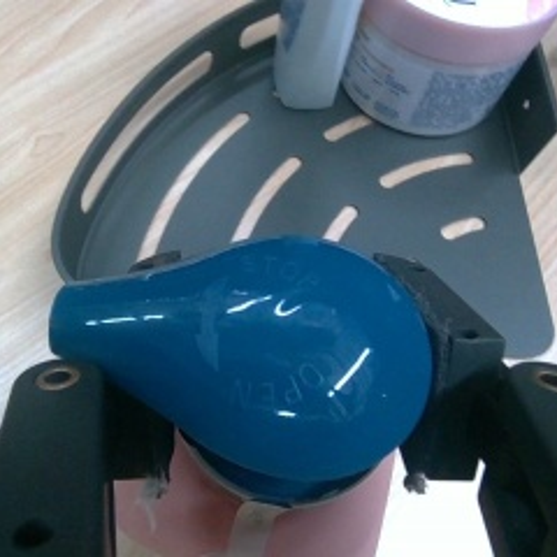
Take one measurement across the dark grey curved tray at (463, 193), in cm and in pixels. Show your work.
Actual span ≈ 21.3 cm
Edges: (104, 129), (522, 201)
Span in pixels = sqrt((522 - 104)^2 + (201 - 129)^2) = 424 px
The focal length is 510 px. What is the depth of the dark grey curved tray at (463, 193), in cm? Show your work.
Distance from the camera = focal length * actual span / span in pixels = 510 * 21.3 / 424 = 25.6 cm
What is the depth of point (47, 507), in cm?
5.2
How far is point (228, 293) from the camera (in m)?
0.077
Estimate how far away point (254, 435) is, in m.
0.073
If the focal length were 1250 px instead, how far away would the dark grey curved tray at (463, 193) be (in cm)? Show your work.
Distance from the camera = focal length * actual span / span in pixels = 1250 * 21.3 / 424 = 62.8 cm
